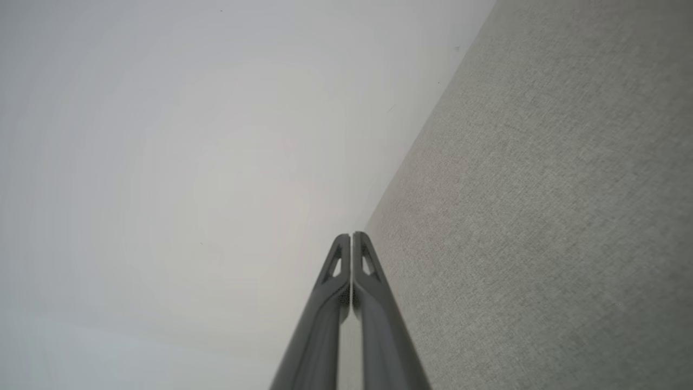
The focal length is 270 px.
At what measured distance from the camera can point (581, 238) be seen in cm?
14.2

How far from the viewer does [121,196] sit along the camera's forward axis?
599mm

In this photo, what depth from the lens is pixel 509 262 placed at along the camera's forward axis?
0.584 ft

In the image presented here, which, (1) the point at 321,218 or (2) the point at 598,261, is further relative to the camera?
(1) the point at 321,218

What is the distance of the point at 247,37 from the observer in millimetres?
488

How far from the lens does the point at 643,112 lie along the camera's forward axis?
0.132 meters

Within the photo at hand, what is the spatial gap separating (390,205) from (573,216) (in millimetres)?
256

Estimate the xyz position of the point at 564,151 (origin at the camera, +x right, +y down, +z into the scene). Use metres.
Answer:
(0.140, -0.025, 0.167)

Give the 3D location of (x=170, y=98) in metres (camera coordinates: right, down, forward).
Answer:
(-0.342, -0.183, 0.516)

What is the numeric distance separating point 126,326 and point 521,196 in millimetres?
1072

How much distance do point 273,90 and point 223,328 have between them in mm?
764

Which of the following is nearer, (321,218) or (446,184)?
(446,184)

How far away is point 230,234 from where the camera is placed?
689 mm

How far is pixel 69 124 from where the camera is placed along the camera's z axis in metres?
0.513

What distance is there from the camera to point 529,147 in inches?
7.64

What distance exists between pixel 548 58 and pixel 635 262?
16.8 cm

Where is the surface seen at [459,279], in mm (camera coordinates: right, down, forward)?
(91, 70, 213)

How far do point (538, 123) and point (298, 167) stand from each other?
501 millimetres

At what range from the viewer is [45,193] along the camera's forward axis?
565 millimetres

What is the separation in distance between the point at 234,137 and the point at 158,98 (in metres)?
0.155

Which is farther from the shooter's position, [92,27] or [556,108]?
[92,27]

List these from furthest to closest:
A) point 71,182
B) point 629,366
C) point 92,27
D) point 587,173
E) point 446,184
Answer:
point 71,182
point 92,27
point 446,184
point 587,173
point 629,366

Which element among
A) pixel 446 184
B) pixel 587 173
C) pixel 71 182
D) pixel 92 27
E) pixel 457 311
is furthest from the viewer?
pixel 71 182
